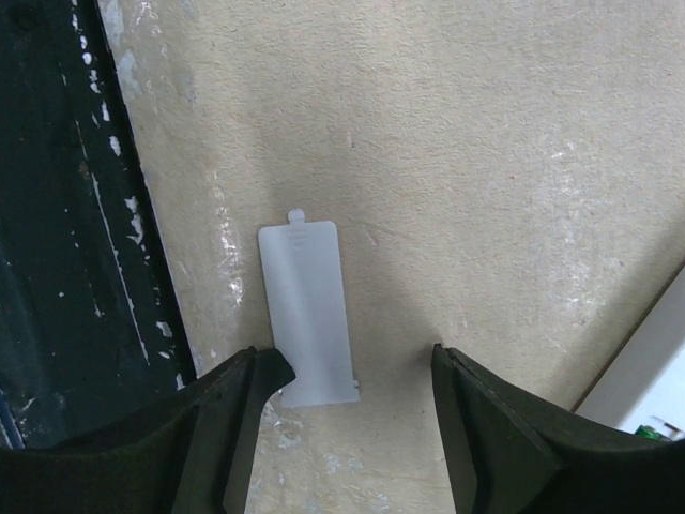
1. From where this photo was taken, how far away is the surface at (325, 132)? No need to be exact.
roughly 5 inches
2. The surface at (166, 457) — depth? No need to be exact.
roughly 3 inches
3. distance from camera to the surface at (362, 288)? No need to be exact.
roughly 6 inches
4. What's the camera's distance to the surface at (641, 163)? No need to be exact.
roughly 5 inches
5. does the camera sit more than 10 inches from the surface at (653, 69)
no
